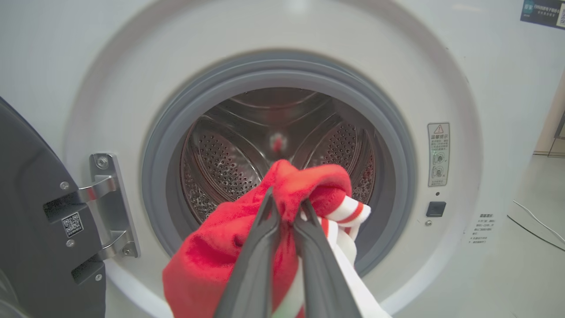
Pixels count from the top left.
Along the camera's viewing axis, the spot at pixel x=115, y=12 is 16.7 cm out.
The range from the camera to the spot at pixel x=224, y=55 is 19.7 cm.
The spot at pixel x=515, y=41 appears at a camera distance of 18.8 cm.
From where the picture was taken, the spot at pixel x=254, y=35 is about 19.2 cm away.
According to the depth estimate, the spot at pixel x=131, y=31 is 17.7 cm from the camera.
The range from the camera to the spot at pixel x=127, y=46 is 18.4 cm.
